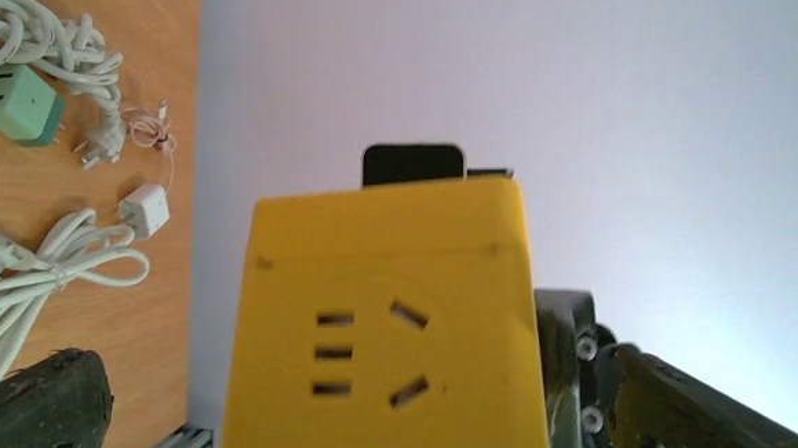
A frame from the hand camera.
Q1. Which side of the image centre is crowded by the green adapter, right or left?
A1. Left

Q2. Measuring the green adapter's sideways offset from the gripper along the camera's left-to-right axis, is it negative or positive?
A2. Negative

